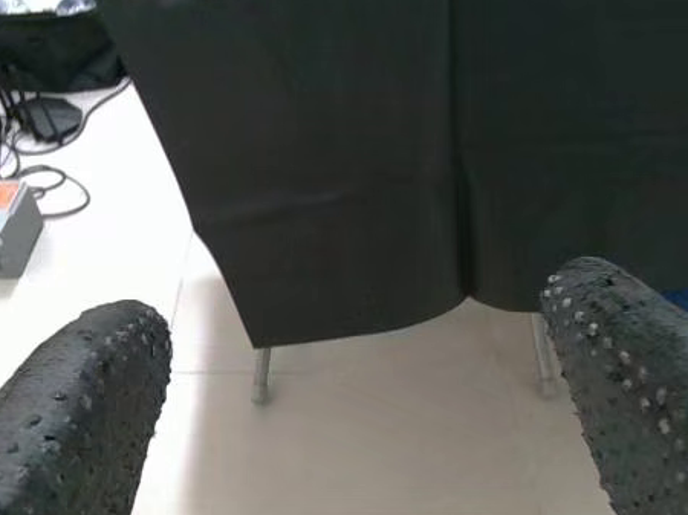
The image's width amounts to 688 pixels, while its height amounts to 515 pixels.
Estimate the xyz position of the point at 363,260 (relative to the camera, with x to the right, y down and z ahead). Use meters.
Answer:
(0.017, 0.003, 0.570)

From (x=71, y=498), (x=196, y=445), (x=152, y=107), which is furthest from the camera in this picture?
(x=196, y=445)

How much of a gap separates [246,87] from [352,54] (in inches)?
3.10

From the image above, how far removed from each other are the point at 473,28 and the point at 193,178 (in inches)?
9.29

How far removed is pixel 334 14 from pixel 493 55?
11.3cm

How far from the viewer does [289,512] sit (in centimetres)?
84.5

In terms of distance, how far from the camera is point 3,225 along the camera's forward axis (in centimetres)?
112.8

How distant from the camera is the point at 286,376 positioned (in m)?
1.012

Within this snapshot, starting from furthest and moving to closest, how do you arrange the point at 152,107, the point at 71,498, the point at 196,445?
the point at 196,445, the point at 152,107, the point at 71,498

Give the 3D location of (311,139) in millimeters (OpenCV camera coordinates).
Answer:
(-25, -90, 476)

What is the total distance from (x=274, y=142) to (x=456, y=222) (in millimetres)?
173

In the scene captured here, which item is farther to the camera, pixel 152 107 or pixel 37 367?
pixel 152 107

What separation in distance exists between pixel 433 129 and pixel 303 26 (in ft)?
0.400

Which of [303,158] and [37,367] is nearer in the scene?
[37,367]

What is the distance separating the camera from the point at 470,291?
2.005ft

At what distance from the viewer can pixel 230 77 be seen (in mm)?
437

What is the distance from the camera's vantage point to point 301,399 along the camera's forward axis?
980 mm

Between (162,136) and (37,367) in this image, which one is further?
(162,136)

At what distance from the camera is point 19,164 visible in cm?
141.9

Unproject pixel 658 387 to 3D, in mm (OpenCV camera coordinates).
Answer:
(36, 15, 73)

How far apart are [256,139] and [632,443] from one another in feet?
1.394

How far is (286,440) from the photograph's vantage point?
3.040ft

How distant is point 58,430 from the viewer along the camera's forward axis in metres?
0.064
